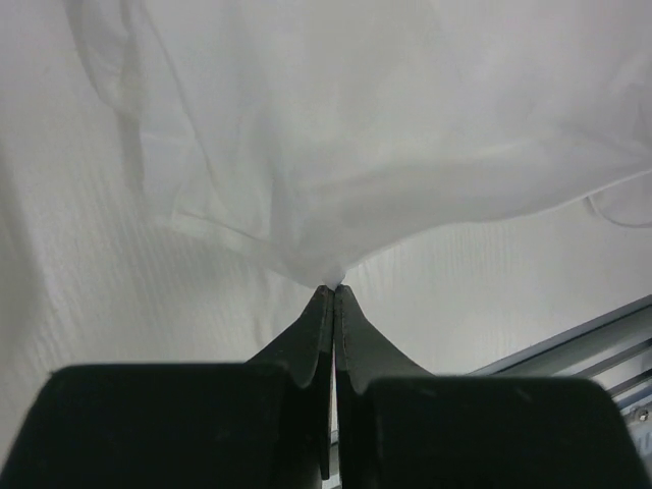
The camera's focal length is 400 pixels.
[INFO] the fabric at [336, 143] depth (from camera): 7.5 in
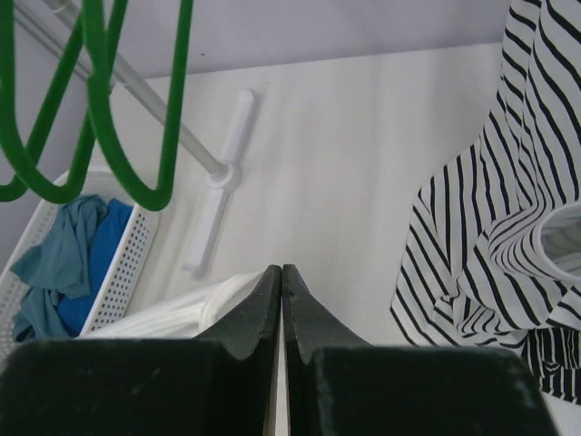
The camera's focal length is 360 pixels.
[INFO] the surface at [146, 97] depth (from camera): 17.3 in
